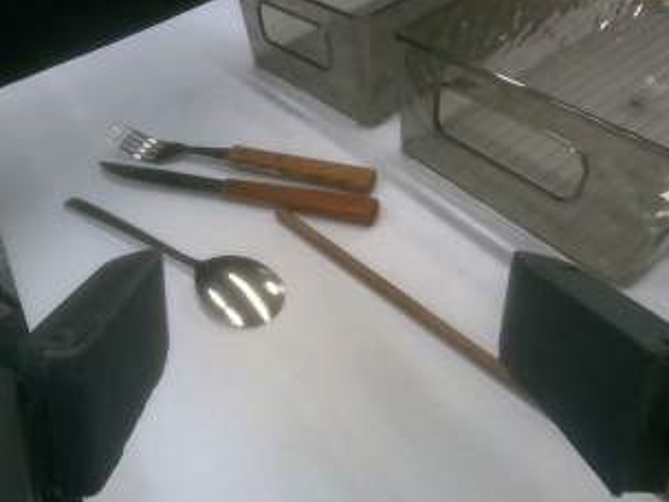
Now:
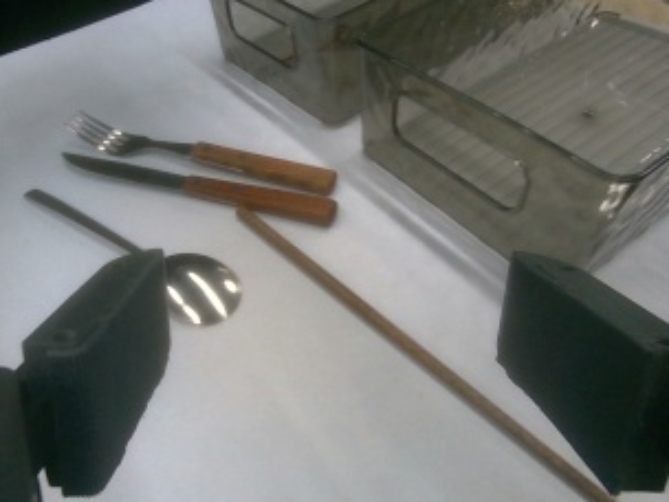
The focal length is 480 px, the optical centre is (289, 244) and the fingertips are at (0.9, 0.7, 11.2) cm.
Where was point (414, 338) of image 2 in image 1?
[468, 335]
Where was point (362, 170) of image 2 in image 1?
[402, 168]
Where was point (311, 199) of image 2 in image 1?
[351, 198]
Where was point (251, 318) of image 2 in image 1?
[296, 319]
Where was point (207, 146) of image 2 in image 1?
[243, 149]
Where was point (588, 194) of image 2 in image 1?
[654, 179]
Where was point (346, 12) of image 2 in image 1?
[383, 8]
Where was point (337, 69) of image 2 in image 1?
[373, 67]
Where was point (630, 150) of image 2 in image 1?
out of view
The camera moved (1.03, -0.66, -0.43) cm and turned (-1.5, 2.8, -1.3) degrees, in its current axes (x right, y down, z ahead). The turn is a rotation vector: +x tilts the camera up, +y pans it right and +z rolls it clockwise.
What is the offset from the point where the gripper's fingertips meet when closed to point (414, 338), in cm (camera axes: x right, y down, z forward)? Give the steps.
In image 1: (468, 335)
Lens distortion: small
Without the rotation = (468, 335) rotated by (1.5, -2.8, 1.3) degrees = (439, 324)
Parallax in x = 439 - 414 = 25 px
Pixels from centre = 439 - 289 = 150 px
Depth = (focal length × move right - pixels from centre × move ahead) / parallax = (480 × 1.03 - 150 × (-0.43)) / 25 = (494.4 - (-64.5)) / 25 = 558.9 / 25 = 22.4 cm
Right of the camera = (x - centre x) × depth / focal length = (414 - 289) × 22.4 / 480 = 5.8 cm
Down from the camera = (y - centre y) × depth / focal length = (338 - 244) × 22.4 / 480 = 4.4 cm
Offset = (right, down, depth) - fingertips = (5.8, 4.4, 22.4) - (0.9, 0.7, 11.2) = (4.9, 3.7, 11.2) cm
Between the fingers? no
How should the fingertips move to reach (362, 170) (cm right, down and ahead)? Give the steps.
In image 1: (402, 168)
Lens distortion: small
Without the rotation = (402, 168) rotated by (1.5, -2.8, 1.3) degrees = (380, 158)
Parallax in x = 380 - 362 = 18 px
Pixels from centre = 380 - 289 = 91 px
Depth = (focal length × move right - pixels from centre × move ahead) / parallax = (480 × 1.03 - 91 × (-0.43)) / 18 = (494.4 - (-39.13)) / 18 = 533.53 / 18 = 29.6 cm
Right of the camera = (x - centre x) × depth / focal length = (362 - 289) × 29.6 / 480 = 4.5 cm
Down from the camera = (y - centre y) × depth / focal length = (170 - 244) × 29.6 / 480 = -4.6 cm
Offset = (right, down, depth) - fingertips = (4.5, -4.6, 29.6) - (0.9, 0.7, 11.2) = (3.6, -5.3, 18.4) cm
Between the fingers? no
